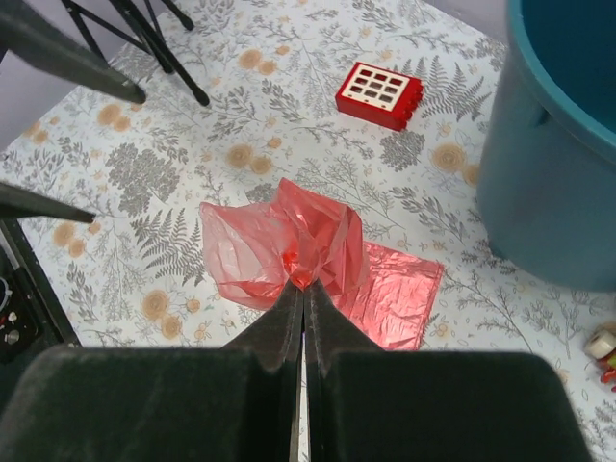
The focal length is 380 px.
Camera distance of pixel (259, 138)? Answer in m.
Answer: Roughly 0.556 meters from the viewpoint.
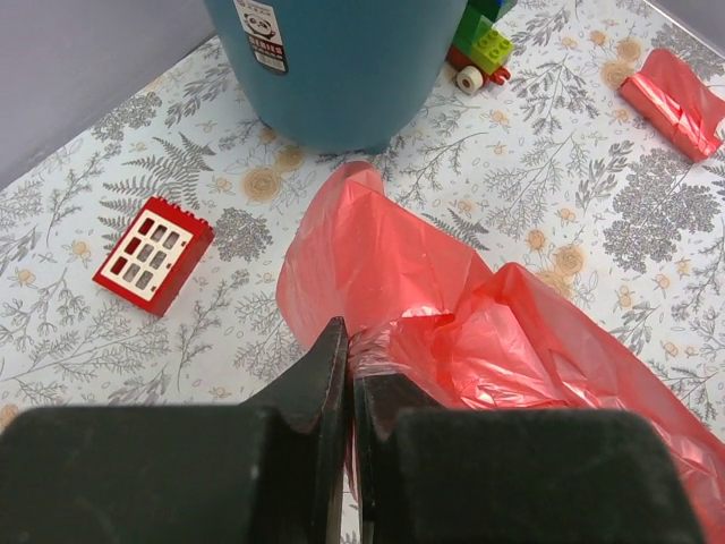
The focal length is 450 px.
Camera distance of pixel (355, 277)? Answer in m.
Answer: Roughly 0.131 meters from the viewpoint.
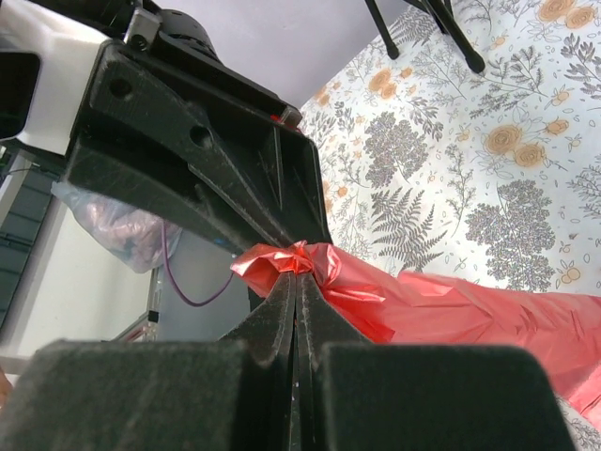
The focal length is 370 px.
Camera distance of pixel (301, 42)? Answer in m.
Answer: Roughly 0.742 meters from the viewpoint.
